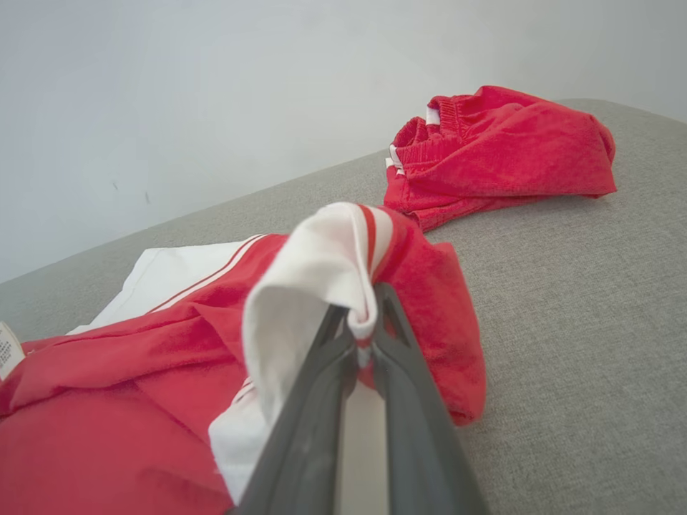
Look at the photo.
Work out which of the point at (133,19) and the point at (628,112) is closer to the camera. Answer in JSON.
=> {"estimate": "point at (628,112)"}
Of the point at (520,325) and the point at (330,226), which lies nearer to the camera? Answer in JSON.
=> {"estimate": "point at (330,226)"}
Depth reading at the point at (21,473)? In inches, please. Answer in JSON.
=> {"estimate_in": 6.9}
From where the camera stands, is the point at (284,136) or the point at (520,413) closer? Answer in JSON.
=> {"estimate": "point at (520,413)"}
